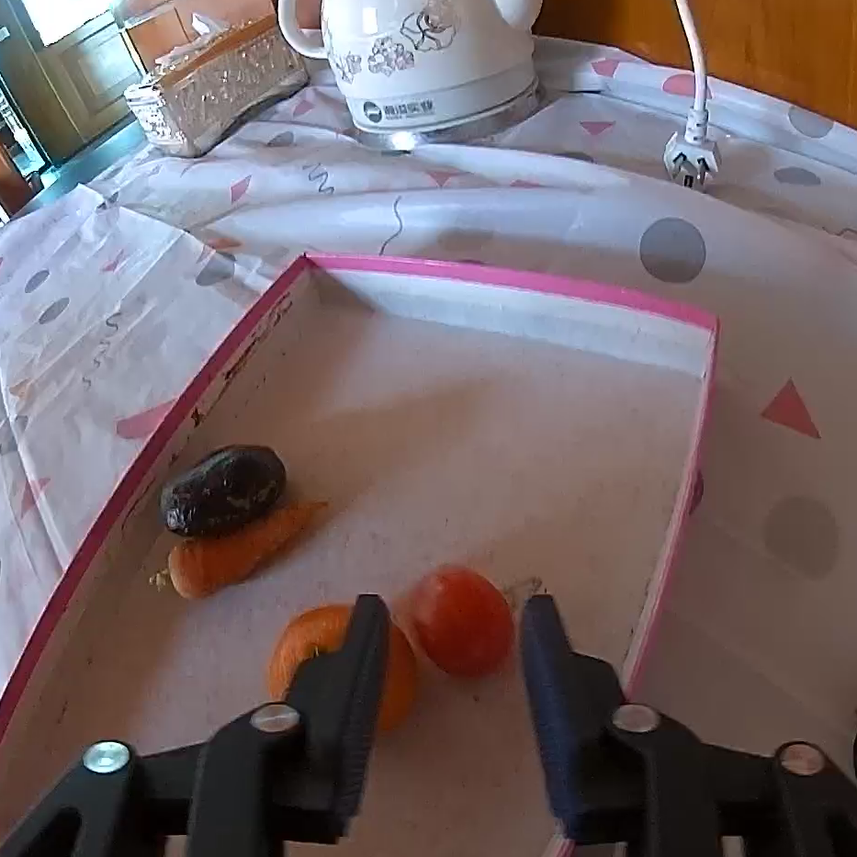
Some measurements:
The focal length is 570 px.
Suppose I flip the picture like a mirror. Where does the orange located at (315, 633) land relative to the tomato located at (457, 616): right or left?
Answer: right
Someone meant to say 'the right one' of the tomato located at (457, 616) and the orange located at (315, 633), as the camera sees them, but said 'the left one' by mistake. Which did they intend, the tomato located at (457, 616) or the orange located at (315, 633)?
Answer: the tomato
